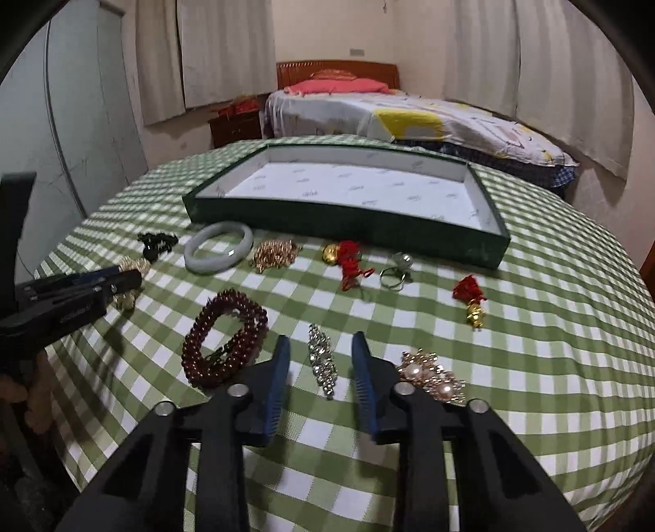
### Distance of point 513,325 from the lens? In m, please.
about 0.140 m

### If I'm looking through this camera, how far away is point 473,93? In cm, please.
about 124.1 cm

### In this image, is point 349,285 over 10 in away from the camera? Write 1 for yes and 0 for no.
0

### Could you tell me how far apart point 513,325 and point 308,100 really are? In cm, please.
about 122.5 cm

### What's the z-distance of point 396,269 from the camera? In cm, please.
about 18.7 cm

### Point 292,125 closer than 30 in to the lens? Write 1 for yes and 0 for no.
0

